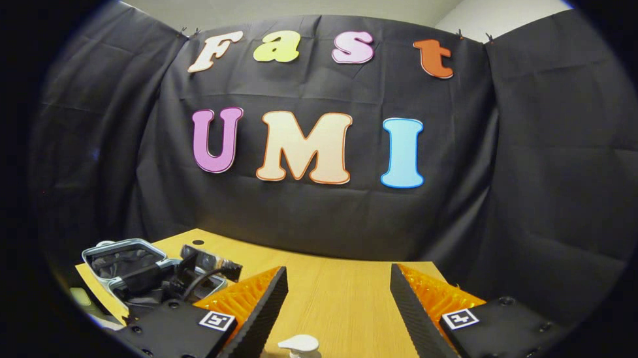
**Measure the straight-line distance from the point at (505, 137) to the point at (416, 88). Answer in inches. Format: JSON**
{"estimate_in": 19.1}

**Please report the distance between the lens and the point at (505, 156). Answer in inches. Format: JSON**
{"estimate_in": 24.8}

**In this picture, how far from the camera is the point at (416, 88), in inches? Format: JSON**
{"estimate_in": 29.8}

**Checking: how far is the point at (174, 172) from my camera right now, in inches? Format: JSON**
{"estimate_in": 34.4}

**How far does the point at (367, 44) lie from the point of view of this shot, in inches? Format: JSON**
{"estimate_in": 31.1}

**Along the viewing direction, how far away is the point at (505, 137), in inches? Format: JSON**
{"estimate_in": 24.7}

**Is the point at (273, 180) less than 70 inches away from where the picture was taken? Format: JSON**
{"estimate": true}

